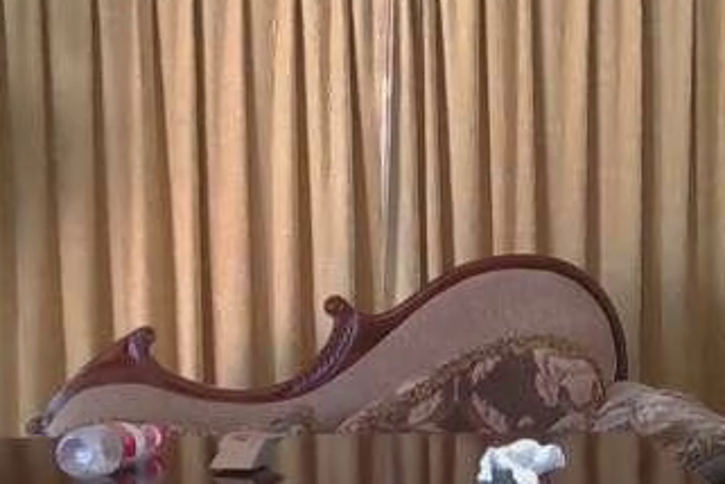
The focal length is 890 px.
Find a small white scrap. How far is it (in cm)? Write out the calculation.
Position in the image: (522, 457)
Edge pixels: (481, 458), (560, 467)
Size in pixels = sqrt((560 - 481)^2 + (467 - 458)^2) = 80 px
True size ≈ 9.4 cm
Depth = focal length * true size / size in pixels = 890 * 9.4 / 80 = 104.6 cm
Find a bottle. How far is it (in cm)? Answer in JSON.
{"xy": [111, 446], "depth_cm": 109.0}
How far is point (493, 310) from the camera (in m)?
2.457
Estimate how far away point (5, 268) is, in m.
3.101
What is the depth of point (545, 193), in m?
3.078
